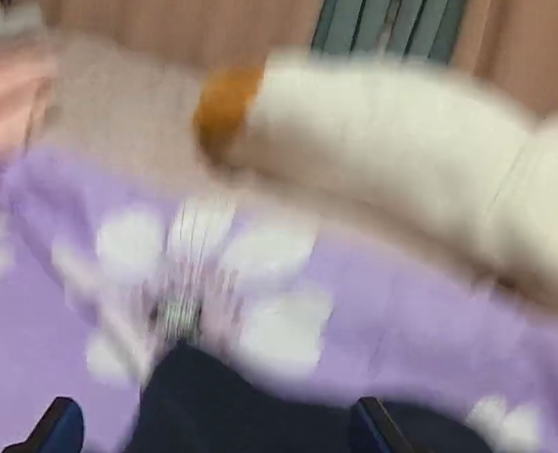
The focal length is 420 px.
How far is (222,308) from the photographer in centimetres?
32.3

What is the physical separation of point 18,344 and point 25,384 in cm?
3.9

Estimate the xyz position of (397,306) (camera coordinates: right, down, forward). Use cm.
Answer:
(9.8, 6.3, 33.1)

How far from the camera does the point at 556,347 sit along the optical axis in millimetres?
313

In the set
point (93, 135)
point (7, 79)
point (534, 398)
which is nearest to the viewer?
point (534, 398)

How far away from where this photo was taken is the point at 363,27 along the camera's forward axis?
99.3 centimetres

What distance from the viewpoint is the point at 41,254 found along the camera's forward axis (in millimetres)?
324

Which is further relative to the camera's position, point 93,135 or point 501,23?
point 501,23

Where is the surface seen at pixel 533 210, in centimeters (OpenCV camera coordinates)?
(24.5, -2.5, 35.0)

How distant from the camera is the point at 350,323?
324 mm

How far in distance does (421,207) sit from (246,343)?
206 mm

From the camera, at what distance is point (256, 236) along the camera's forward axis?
0.359 metres

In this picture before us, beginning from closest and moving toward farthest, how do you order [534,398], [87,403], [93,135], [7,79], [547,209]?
1. [87,403]
2. [534,398]
3. [547,209]
4. [7,79]
5. [93,135]

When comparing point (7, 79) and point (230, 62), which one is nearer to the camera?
point (7, 79)

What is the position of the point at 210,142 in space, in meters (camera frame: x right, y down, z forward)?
(-0.088, -0.114, 0.548)

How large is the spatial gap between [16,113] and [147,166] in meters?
0.182

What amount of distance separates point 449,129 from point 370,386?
0.253m

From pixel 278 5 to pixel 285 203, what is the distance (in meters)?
0.834

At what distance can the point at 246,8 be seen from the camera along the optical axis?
1.036 meters

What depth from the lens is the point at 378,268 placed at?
0.353m

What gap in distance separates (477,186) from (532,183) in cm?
6.4

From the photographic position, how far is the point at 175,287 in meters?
0.329

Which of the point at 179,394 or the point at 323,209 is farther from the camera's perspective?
the point at 323,209
